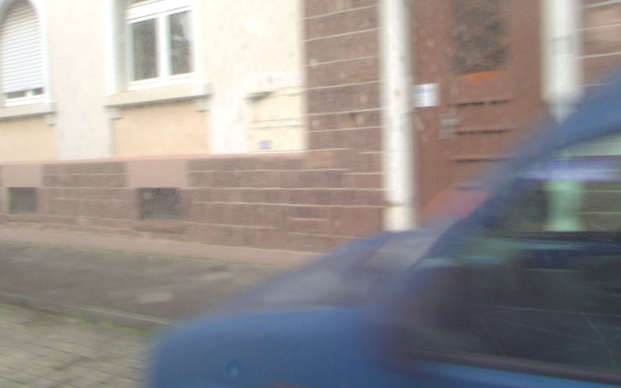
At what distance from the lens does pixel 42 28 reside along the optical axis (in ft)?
27.7

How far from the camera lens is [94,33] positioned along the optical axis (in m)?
7.77

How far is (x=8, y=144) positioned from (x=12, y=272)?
3259mm

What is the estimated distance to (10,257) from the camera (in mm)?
7749

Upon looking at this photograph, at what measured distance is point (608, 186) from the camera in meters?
1.18

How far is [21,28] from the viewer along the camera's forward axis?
8960mm

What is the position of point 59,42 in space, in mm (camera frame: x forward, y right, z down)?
(8174, -3677, -2152)

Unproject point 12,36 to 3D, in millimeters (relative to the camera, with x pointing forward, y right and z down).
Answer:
(9104, -4844, -2481)

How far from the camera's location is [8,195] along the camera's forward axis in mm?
9147

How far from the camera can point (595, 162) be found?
1053 millimetres

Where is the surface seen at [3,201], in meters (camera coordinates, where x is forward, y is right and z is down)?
(9.24, -5.00, 0.11)

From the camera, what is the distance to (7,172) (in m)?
9.09

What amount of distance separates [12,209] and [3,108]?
157 centimetres

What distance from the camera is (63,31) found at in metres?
8.14
